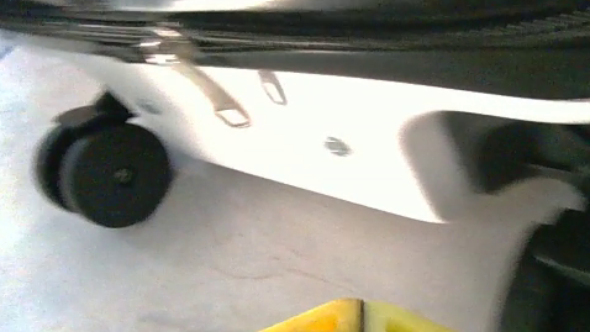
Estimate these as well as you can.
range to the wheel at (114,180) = 25.3 centimetres
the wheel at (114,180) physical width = 5.6 centimetres
